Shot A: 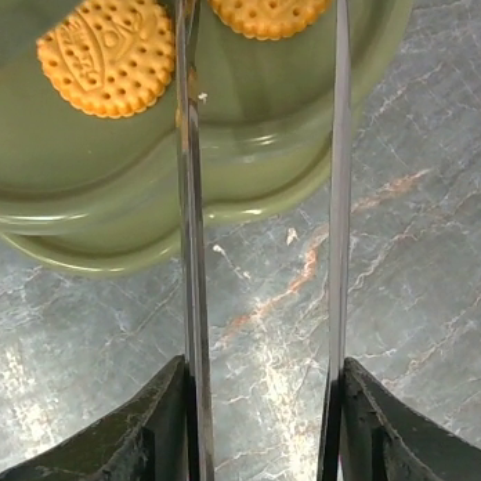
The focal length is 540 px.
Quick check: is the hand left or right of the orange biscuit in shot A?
right

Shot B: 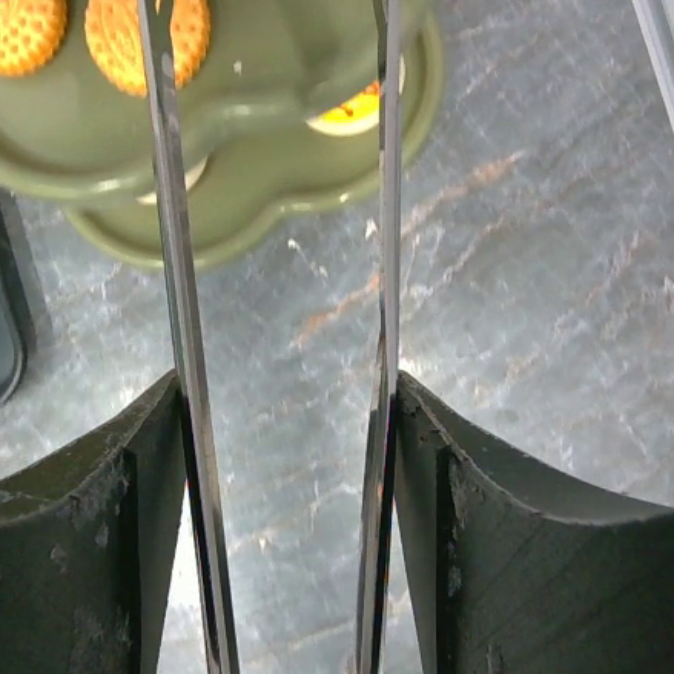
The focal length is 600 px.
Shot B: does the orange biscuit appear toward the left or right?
left

